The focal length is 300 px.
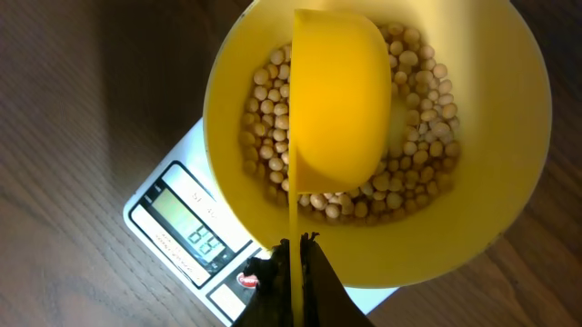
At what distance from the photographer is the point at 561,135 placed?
6.89 inches

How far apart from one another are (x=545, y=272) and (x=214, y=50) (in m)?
0.250

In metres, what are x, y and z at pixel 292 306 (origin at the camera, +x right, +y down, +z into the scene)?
(0.001, 0.031, 0.063)

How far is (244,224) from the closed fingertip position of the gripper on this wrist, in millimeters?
34

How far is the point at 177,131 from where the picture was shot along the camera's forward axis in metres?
0.192

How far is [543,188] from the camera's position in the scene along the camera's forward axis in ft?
0.587

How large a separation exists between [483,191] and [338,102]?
0.245ft

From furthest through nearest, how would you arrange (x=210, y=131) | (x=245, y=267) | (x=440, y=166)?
(x=245, y=267) → (x=440, y=166) → (x=210, y=131)

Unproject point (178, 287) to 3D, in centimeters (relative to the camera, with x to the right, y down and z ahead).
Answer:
(-7.8, 9.0, 20.9)

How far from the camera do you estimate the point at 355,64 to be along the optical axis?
96 mm

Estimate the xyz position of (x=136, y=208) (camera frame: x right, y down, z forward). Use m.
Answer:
(-0.096, 0.030, 0.186)

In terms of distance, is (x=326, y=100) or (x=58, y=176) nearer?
(x=326, y=100)

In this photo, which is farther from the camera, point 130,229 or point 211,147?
point 130,229

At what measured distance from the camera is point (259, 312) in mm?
61

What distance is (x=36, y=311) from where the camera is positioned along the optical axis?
220mm

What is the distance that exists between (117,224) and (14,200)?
0.266ft

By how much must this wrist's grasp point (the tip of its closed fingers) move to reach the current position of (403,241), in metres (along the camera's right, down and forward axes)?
(0.051, 0.000, 0.036)

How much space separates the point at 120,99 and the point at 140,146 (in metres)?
0.033

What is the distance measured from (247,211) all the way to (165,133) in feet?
0.323

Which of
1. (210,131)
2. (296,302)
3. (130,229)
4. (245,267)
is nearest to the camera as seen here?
(296,302)

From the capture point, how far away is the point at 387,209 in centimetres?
14.8

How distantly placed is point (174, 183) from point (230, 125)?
0.071m

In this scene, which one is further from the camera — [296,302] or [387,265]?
[387,265]

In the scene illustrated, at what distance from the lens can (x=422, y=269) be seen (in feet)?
0.368

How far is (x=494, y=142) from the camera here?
120 mm

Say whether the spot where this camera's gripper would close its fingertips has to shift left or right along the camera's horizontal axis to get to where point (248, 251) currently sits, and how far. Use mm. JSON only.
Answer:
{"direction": "left", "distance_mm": 24}

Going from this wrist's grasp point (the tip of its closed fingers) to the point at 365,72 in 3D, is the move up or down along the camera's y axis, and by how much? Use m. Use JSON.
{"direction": "up", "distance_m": 0.064}
